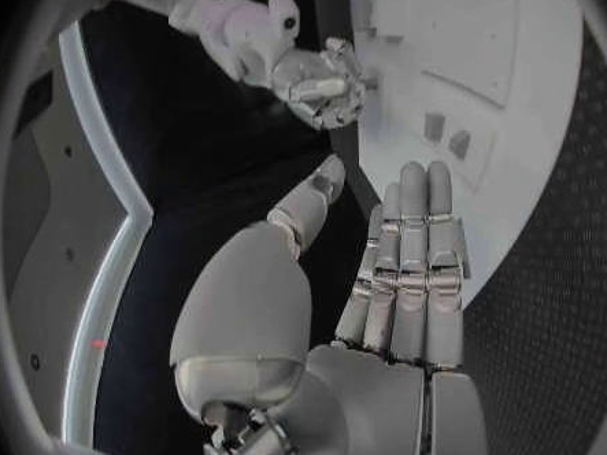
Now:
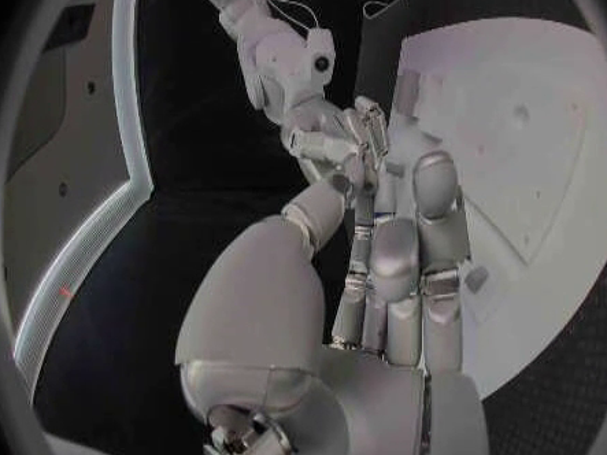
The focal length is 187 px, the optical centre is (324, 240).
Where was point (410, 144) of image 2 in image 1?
[376, 55]
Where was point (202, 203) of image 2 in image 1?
[204, 203]
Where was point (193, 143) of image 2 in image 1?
[180, 151]
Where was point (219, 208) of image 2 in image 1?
[222, 200]
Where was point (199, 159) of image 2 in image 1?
[189, 164]
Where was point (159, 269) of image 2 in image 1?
[182, 280]
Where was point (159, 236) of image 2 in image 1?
[174, 252]
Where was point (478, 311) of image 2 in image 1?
[470, 173]
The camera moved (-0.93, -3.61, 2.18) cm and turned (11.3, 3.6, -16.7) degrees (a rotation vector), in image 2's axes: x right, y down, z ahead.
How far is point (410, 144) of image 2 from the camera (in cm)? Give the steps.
In image 1: (376, 55)
Lens distortion: too large to triangulate
Depth by eye ≈ 27.3 cm
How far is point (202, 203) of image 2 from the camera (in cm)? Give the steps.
In image 1: (204, 203)
Lens distortion: too large to triangulate
Depth by eye ≈ 154.5 cm
